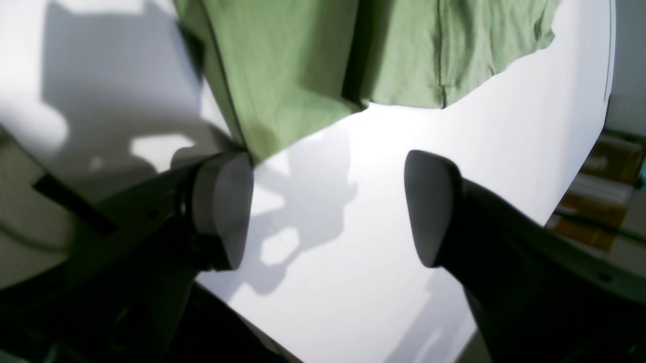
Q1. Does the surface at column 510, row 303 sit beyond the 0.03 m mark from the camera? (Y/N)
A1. Y

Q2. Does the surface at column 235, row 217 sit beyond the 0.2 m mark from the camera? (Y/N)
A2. N

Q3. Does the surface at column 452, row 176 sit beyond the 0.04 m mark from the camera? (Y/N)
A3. Y

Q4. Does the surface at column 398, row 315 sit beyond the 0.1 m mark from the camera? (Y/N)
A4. Y

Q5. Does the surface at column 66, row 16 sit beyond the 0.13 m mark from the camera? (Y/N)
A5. N

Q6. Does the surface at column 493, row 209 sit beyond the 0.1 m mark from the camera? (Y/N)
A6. N

